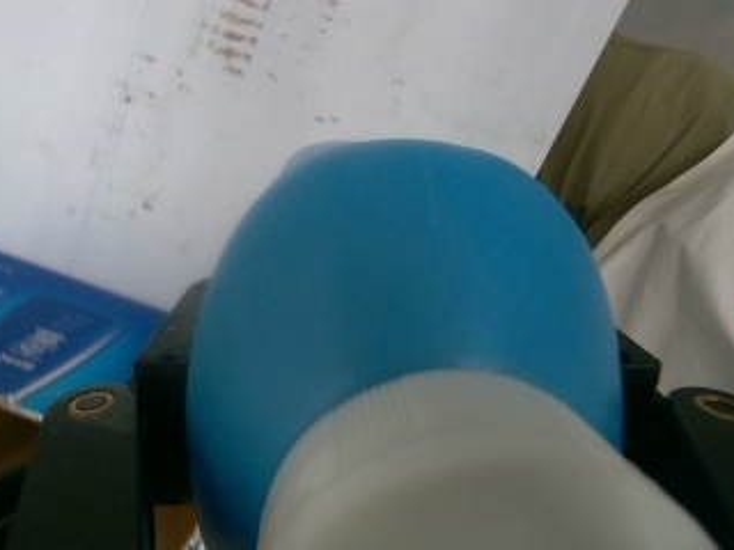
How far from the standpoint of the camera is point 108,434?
0.229ft

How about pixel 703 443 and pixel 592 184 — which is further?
pixel 592 184

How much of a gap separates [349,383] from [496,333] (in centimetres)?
2.3

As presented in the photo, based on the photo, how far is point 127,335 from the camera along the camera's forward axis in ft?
1.08

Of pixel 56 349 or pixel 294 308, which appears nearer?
pixel 294 308

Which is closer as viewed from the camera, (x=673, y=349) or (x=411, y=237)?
(x=411, y=237)

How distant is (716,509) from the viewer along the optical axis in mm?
65

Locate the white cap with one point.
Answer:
(457, 470)

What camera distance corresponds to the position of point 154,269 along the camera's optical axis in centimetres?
37.5

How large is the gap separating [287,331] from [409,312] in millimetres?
19

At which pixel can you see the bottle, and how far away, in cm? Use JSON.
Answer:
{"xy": [400, 299], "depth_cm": 7.6}

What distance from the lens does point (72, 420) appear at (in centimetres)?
7.2

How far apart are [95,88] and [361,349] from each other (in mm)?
355

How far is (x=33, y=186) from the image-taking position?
350 mm

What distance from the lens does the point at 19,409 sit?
0.22m

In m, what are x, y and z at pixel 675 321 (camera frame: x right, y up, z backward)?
(0.246, -0.038, -0.419)

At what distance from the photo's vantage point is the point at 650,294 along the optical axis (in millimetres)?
440

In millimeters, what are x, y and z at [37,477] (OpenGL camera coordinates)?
(-43, -26, -61)

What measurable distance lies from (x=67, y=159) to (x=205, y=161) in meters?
0.10
